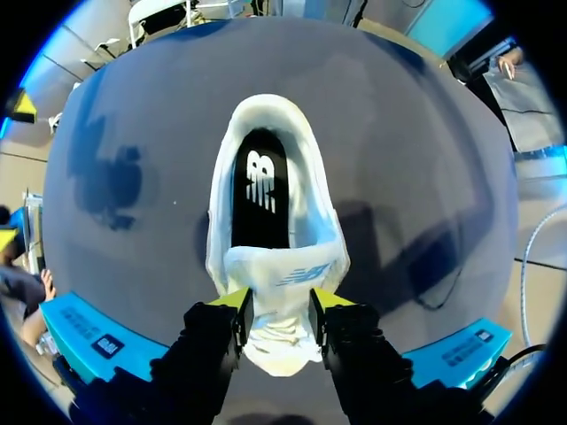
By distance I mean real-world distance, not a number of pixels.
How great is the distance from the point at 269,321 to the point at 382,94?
332 millimetres

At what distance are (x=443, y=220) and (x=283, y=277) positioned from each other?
0.946 feet

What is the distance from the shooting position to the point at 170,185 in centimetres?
21.6

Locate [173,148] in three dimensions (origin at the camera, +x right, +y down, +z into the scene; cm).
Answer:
(-15.0, -9.5, 21.5)

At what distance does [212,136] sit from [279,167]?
11.1 centimetres

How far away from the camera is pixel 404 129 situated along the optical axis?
0.218 metres

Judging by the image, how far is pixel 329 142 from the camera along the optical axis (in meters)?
0.218

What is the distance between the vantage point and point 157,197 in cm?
21.6

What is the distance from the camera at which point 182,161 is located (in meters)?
0.216

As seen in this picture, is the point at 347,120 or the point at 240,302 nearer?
the point at 240,302

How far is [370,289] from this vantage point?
22.0 cm

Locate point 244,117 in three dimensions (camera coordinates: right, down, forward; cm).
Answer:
(-2.3, -6.3, 10.5)

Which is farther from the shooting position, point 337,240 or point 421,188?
point 421,188

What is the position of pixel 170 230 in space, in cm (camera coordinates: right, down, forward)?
(-14.7, 1.8, 21.6)

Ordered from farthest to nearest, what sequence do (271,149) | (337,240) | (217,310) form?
(271,149)
(337,240)
(217,310)

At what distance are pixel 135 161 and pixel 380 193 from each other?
1.178ft

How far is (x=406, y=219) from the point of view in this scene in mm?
220

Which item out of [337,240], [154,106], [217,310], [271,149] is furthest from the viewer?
[154,106]

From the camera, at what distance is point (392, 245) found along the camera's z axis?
0.722 ft

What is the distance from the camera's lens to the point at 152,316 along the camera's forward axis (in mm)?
217

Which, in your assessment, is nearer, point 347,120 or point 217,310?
point 217,310

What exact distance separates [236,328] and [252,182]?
0.128 m

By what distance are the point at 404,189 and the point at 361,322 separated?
22.0cm
